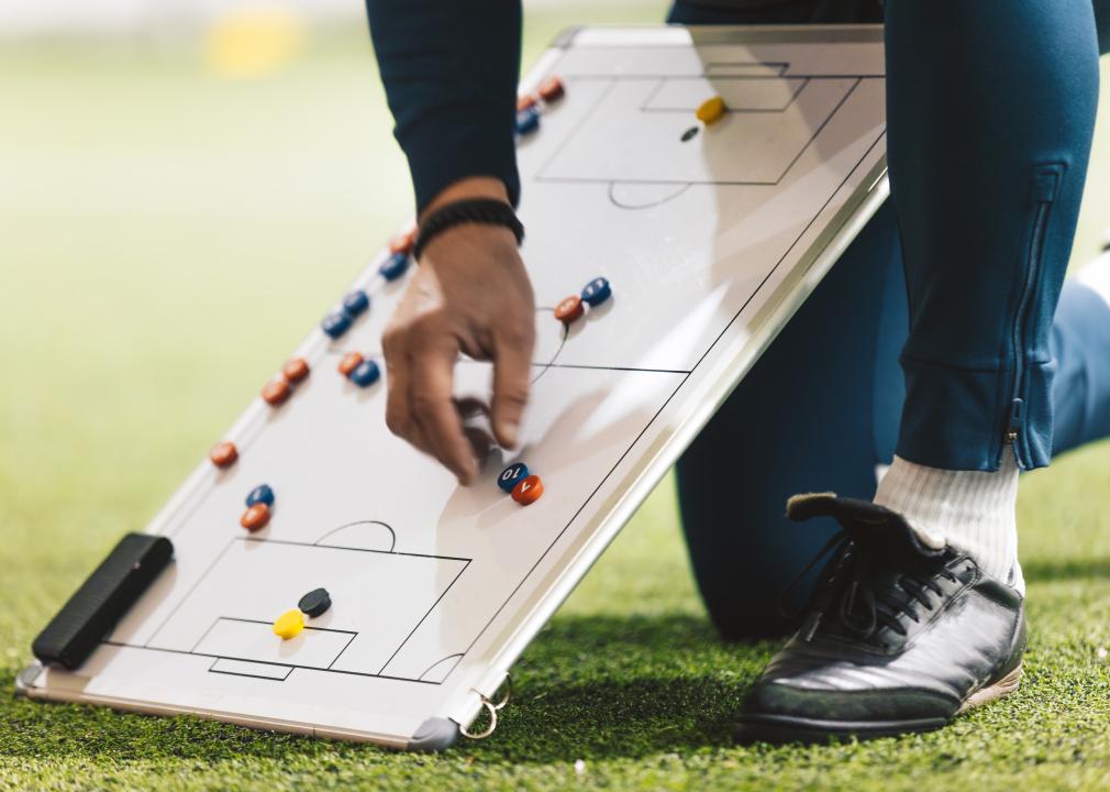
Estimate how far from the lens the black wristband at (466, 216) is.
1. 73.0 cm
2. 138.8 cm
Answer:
2. 138.8 cm
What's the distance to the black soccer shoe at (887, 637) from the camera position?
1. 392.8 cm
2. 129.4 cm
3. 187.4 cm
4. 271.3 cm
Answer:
2. 129.4 cm
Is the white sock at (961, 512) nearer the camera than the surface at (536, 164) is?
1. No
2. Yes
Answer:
2. Yes
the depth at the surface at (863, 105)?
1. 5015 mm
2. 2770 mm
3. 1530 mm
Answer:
3. 1530 mm
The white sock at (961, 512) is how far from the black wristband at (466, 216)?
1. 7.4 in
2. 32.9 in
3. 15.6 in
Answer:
3. 15.6 in
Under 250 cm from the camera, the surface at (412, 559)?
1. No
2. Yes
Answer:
2. Yes
